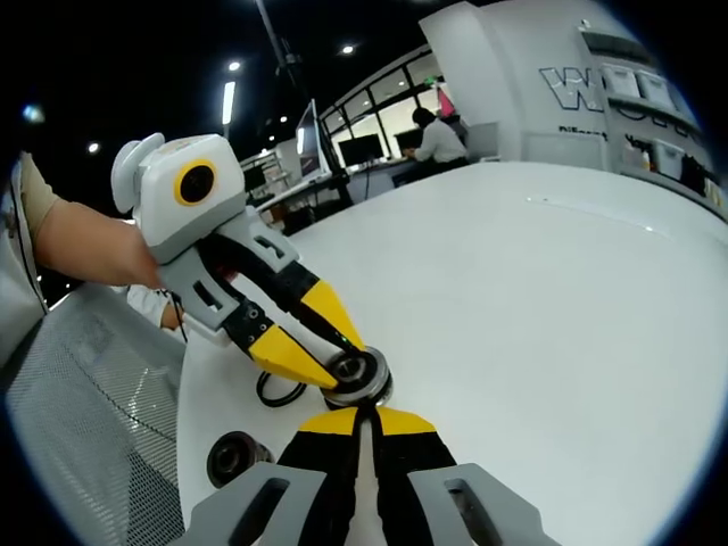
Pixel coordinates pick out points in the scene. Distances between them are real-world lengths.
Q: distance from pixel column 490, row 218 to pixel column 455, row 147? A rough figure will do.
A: Approximately 184 centimetres.
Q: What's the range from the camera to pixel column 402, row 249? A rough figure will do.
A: That's 30 centimetres.
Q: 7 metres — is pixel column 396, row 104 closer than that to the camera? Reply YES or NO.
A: YES
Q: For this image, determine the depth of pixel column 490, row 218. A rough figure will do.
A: I'd estimate 31 centimetres.
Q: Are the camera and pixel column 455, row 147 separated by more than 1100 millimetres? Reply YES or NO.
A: YES
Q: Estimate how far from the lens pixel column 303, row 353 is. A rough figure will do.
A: It's 12 centimetres away.
